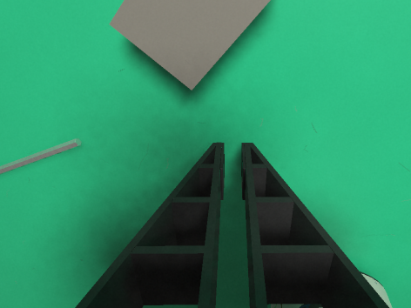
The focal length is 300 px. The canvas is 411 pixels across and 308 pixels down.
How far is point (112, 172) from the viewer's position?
14.0 centimetres

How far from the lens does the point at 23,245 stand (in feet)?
0.588

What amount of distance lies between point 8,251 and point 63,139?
3.69 inches

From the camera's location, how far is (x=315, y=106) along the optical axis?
0.107 metres

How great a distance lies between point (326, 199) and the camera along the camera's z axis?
0.132 meters

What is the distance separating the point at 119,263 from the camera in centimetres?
7.1

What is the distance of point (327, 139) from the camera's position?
114 millimetres

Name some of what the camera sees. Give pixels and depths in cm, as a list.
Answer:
- block (196, 0): 7.6 cm

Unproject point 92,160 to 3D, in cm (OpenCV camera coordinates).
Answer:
(-4.8, 0.2, 13.7)

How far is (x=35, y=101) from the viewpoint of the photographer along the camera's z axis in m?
0.123

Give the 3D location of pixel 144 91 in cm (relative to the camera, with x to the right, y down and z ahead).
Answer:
(-2.2, -2.4, 11.4)

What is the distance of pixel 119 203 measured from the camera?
0.150 metres
